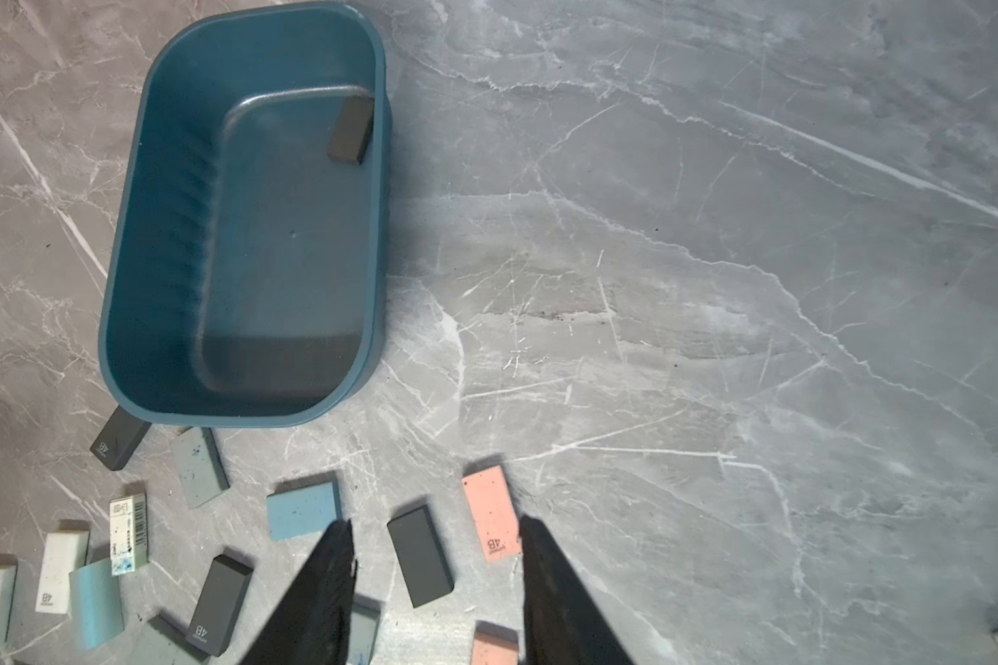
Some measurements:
**Question:** Determine the lateral and vertical displacement of the end effector required to align it with the black eraser in the gripper frame.
**Answer:** 1.1 centimeters to the left and 15.4 centimeters down

**Question:** Give me the fingertip distance to the teal storage box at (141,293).
**Answer:** 26.8 centimeters

**Question:** How far away along the pointing direction is the black eraser from the gripper fingertips?
**Answer:** 10.0 centimeters

